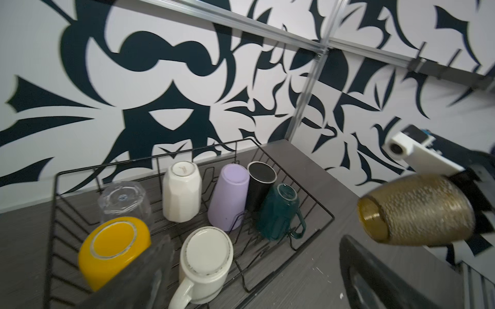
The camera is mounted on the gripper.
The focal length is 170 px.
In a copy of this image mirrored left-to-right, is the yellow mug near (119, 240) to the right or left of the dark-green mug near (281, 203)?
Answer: right
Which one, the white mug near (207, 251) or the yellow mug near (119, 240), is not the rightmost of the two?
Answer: the yellow mug
